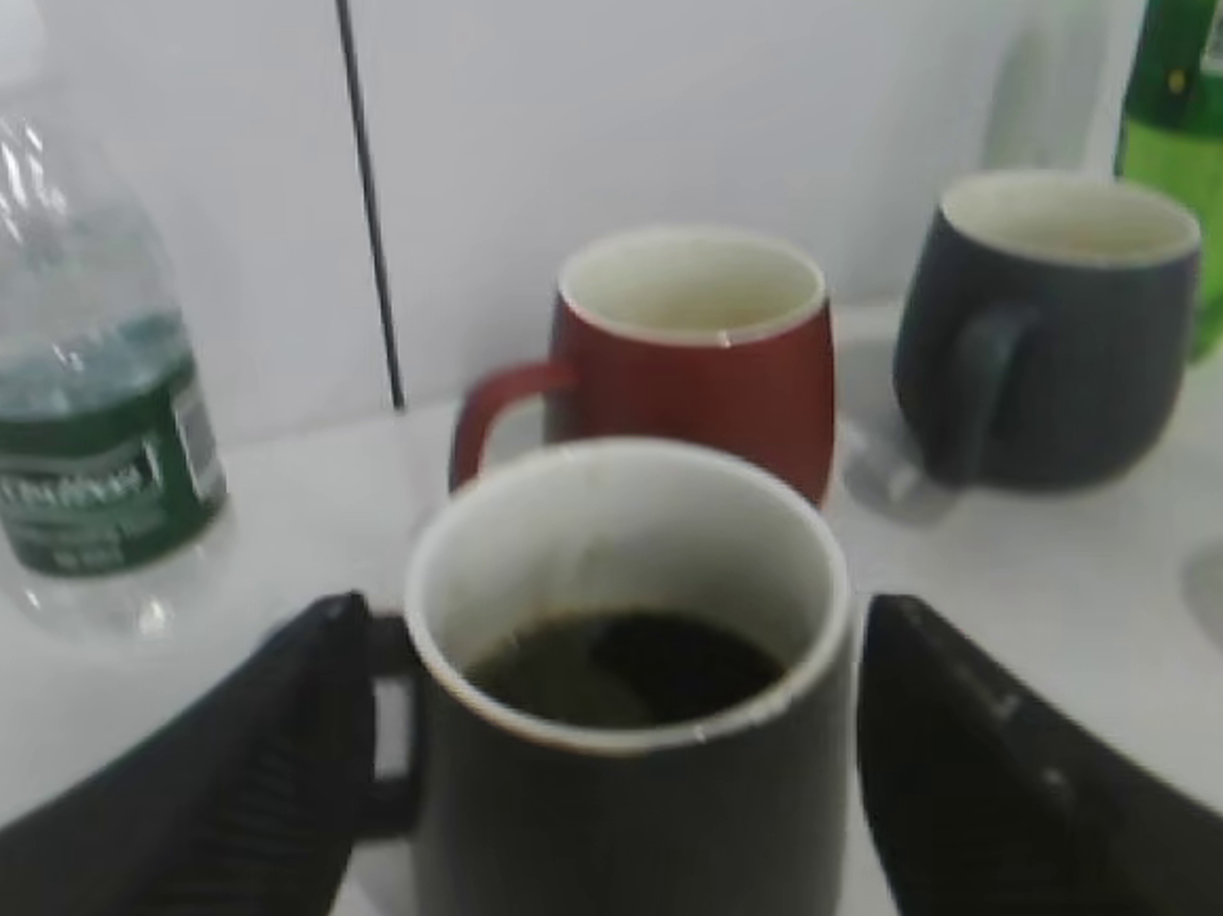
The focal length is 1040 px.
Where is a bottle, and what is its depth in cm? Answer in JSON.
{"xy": [45, 288], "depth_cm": 25.5}
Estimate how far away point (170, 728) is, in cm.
8.8
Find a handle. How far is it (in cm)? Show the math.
Pixel: (991, 339)
Endpoints: (938, 480), (1005, 308)
Apparent span = √((1005 − 938)² + (480 − 308)²) = 185 px
Real span ≈ 5.4 cm
Depth = focal length × real span ÷ apparent span = 1040 × 5.4 ÷ 185 = 30.4 cm
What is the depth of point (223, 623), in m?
0.304
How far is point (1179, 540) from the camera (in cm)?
32.4
